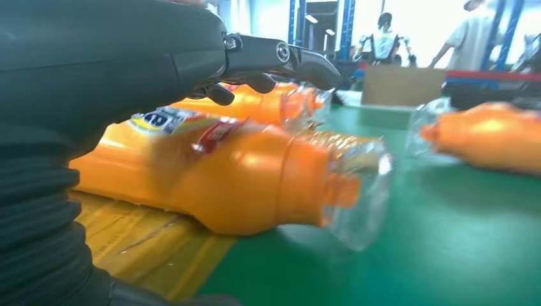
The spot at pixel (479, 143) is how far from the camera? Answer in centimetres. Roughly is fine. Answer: The camera is 28 cm from the spot at pixel (479, 143).
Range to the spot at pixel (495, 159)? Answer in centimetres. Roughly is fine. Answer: About 28 cm.
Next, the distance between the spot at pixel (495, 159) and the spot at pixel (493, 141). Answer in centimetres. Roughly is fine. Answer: About 2 cm apart.
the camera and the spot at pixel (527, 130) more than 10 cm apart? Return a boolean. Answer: true
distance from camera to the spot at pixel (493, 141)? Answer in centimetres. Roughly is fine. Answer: That's 28 cm.
